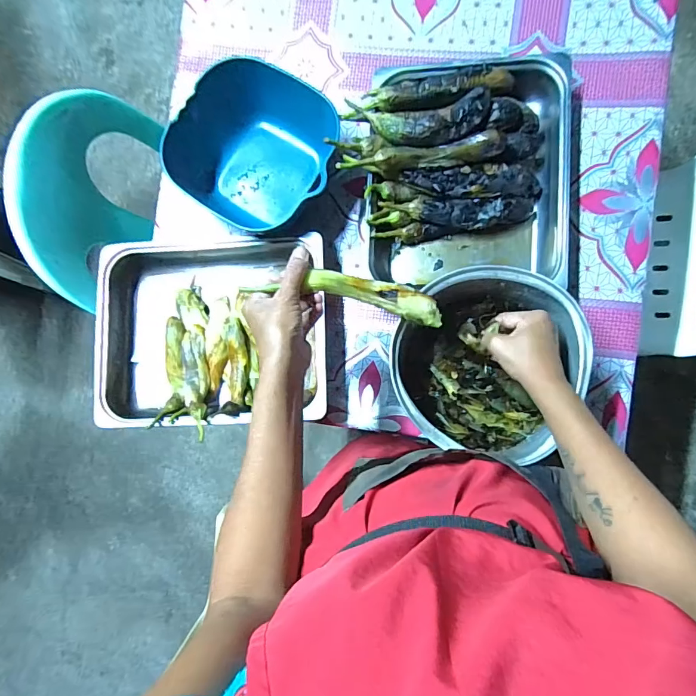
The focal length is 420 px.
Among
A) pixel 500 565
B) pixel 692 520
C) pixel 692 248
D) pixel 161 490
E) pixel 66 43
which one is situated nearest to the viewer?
pixel 500 565

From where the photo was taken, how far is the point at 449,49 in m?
0.650

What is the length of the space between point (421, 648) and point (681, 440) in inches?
55.80

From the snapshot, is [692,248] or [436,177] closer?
[436,177]

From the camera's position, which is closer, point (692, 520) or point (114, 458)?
point (692, 520)

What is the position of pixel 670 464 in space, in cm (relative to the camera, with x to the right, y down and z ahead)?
(99.1, 36.1, 118.5)

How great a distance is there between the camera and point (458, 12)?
0.655 m

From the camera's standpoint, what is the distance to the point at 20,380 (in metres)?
1.609

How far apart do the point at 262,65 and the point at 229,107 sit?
71 mm

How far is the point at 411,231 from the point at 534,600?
1.650 ft

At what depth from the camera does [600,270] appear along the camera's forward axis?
1.839 ft

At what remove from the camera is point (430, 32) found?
660 millimetres

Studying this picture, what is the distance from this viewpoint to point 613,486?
1.069 ft

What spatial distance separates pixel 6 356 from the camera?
5.277ft

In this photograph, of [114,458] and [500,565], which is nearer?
[500,565]

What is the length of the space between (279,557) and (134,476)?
1.288 m

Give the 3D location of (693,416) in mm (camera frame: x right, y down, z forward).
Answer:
(1024, 206, 1153)

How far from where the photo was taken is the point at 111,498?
143.4 centimetres

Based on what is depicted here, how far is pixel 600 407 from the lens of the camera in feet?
1.758

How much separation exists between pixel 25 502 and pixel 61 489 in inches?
5.75

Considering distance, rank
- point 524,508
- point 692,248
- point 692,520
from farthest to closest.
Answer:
point 692,520 > point 692,248 > point 524,508

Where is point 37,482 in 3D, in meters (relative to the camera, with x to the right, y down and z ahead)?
(-1.092, 0.487, 1.495)

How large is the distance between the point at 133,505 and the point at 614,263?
1.536 meters
